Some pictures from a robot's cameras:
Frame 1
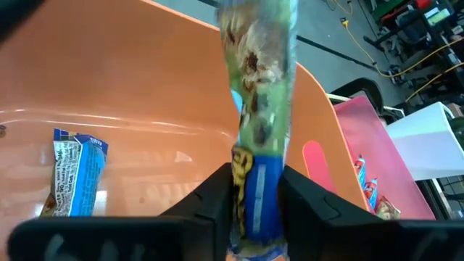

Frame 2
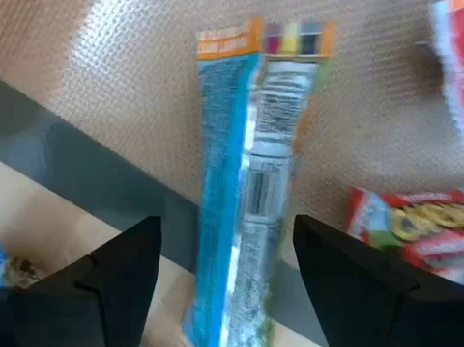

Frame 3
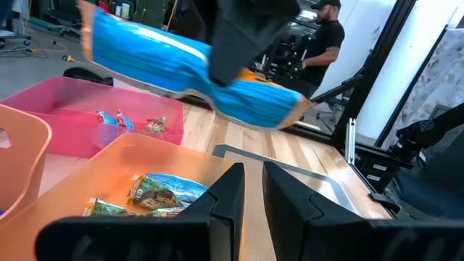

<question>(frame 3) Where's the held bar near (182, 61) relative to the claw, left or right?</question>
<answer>Left.</answer>
